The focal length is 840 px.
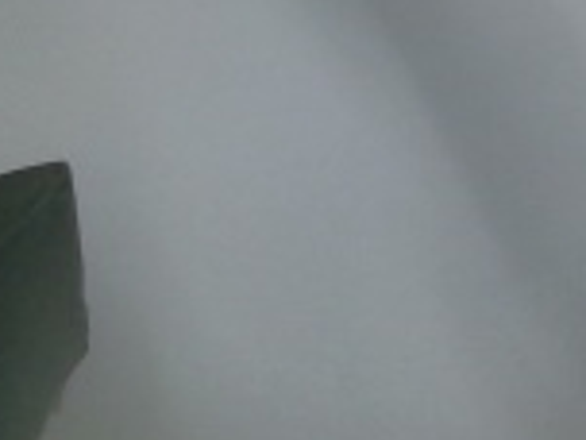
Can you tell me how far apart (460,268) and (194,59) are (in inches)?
3.22

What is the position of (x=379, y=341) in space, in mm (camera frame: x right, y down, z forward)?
(17, 23, 161)

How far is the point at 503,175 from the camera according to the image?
16.6 centimetres

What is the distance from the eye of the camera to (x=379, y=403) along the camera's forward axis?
0.514 feet

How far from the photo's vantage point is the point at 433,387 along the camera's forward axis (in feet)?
0.507

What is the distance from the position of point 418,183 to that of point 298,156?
0.027 meters

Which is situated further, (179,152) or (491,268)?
(179,152)

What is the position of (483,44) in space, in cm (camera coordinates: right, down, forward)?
(4.2, -3.8, 17.8)

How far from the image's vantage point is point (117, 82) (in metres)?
0.202

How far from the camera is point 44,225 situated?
0.282ft

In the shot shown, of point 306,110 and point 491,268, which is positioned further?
point 306,110

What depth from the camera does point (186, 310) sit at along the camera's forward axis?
0.175 meters

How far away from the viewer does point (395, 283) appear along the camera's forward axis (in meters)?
0.164

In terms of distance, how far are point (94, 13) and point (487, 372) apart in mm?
131

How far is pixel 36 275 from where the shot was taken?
0.085m

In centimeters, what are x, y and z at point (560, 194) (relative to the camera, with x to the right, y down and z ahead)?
(5.3, -0.5, 16.1)

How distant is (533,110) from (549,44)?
0.016 metres

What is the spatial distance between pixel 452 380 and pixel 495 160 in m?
0.045

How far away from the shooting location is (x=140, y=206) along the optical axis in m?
0.187

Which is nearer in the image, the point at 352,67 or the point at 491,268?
the point at 491,268
